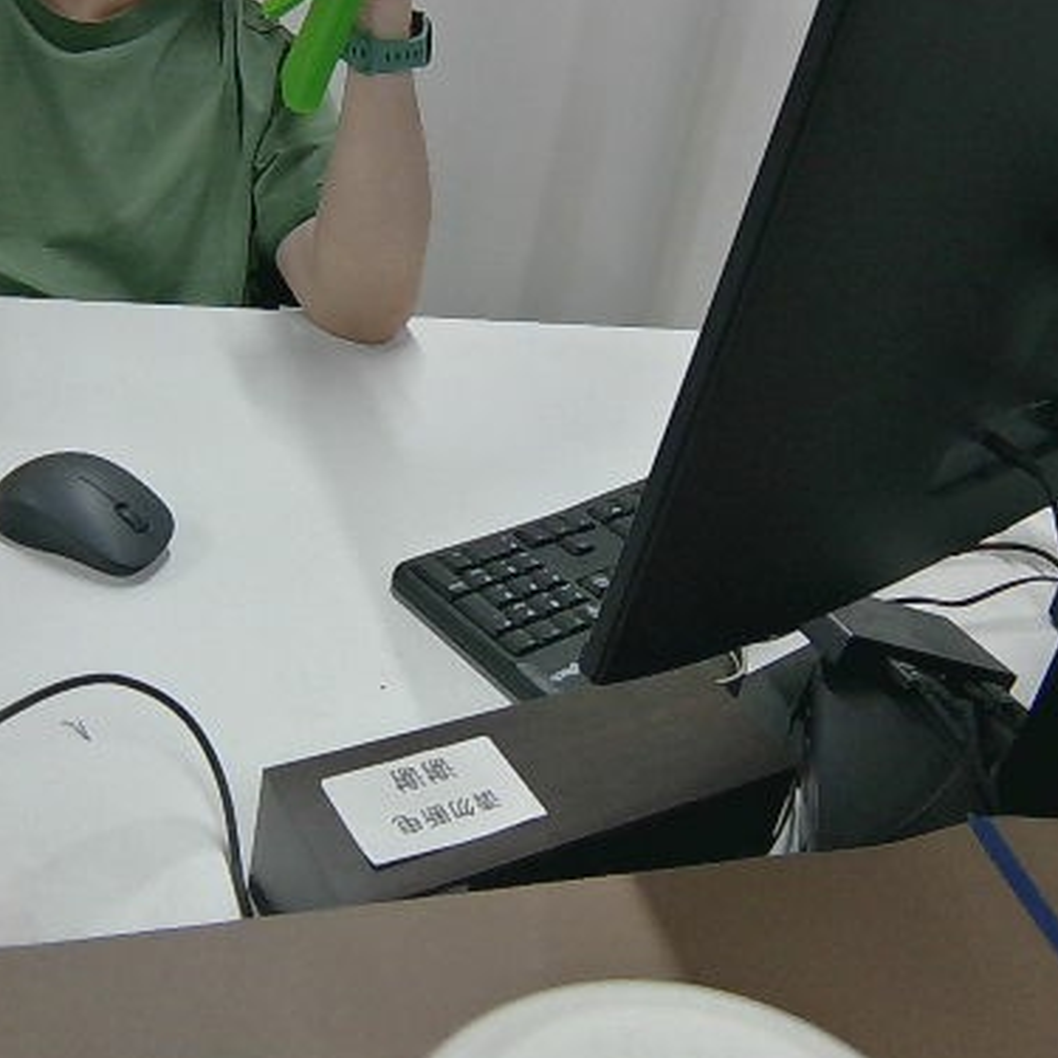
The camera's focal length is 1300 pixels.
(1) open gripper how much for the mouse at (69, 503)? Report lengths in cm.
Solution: Just about 6.1 cm.
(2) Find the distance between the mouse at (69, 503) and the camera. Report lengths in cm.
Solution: 72.3 cm or so.
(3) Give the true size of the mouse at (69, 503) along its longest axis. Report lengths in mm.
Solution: Roughly 100 mm at its longest.
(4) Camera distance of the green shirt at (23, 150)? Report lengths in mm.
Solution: About 1014 mm.
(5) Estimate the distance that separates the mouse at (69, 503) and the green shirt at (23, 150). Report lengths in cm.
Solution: Close to 41.3 cm.
